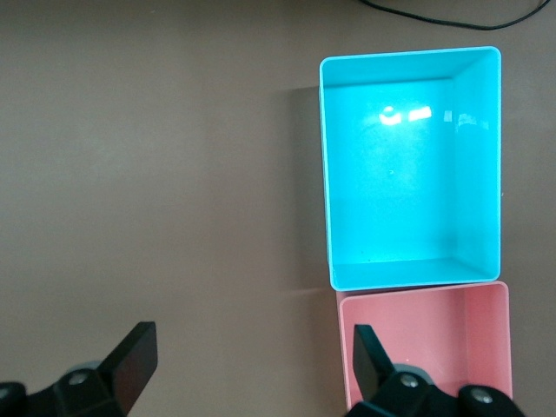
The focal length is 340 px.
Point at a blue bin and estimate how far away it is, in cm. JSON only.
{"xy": [410, 119], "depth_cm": 54.6}
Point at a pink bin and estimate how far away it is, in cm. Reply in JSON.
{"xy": [445, 330], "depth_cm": 57.1}
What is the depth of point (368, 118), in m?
0.547
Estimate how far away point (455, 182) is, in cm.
55.4
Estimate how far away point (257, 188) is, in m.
0.559
